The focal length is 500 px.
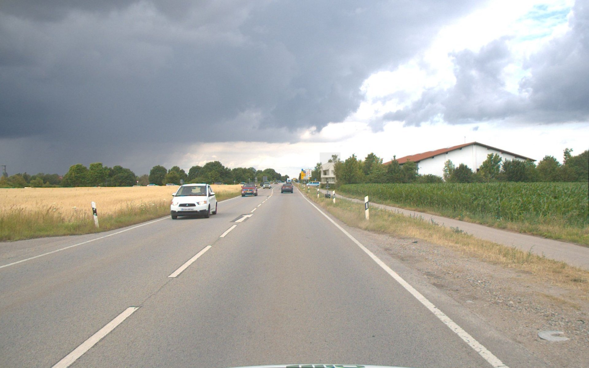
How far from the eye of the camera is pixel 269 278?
7891mm

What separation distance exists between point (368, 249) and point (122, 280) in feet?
18.5

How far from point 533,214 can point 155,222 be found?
15631mm

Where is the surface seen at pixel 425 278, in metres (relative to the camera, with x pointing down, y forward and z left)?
(1.51, 8.04, -2.05)

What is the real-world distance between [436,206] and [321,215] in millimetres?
11421

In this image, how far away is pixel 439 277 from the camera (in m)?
8.24

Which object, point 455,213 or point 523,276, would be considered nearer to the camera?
point 523,276

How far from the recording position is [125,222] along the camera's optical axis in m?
18.9

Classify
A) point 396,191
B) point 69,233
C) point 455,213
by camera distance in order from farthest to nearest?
point 396,191, point 455,213, point 69,233

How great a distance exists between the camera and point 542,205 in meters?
20.0

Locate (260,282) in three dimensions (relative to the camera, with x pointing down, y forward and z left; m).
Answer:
(1.49, 7.60, 0.59)

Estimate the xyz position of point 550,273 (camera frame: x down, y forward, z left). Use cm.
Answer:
(146, 820, -417)

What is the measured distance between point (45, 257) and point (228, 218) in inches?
440

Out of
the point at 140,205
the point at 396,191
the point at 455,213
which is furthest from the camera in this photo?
the point at 396,191

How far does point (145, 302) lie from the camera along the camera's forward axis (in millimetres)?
6331

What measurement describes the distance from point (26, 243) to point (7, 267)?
487 cm

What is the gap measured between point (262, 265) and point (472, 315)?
4.25 metres

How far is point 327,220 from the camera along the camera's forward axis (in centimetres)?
1972

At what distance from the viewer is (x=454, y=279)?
7934mm

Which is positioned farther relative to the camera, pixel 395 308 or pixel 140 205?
pixel 140 205

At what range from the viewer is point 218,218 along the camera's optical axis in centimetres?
2188

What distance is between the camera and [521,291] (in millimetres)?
6780

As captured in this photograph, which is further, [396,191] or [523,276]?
[396,191]
